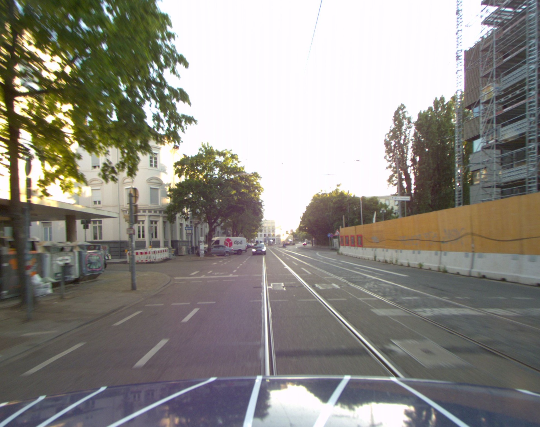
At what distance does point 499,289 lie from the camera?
347 inches

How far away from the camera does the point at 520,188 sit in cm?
2165

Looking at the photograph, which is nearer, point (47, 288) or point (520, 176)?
point (47, 288)

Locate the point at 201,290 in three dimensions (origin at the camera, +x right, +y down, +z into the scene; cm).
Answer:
(-251, 285, 920)

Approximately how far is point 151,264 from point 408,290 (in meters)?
19.9

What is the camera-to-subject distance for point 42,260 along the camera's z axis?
774 cm

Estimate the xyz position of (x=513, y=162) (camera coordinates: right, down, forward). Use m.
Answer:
(20.04, -4.02, 22.98)

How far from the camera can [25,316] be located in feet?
16.6

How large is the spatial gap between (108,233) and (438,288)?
29.0 m

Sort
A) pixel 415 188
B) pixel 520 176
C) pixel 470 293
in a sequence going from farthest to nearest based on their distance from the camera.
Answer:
pixel 415 188 > pixel 520 176 > pixel 470 293

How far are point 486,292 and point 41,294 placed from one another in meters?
13.7

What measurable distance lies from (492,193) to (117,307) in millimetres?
29862

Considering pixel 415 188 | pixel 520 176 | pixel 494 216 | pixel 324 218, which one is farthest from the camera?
pixel 324 218

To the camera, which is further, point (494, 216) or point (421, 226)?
point (421, 226)

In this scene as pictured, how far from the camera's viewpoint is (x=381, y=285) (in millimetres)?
9664

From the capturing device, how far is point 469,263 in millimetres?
11166

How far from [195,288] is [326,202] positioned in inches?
2375

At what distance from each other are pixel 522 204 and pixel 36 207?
58.1ft

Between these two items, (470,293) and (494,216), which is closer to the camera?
(470,293)

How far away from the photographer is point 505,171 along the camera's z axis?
19585 millimetres

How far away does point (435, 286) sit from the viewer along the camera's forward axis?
360 inches

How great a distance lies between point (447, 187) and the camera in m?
45.9

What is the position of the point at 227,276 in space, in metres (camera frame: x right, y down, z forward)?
(-2.15, 3.21, 12.86)
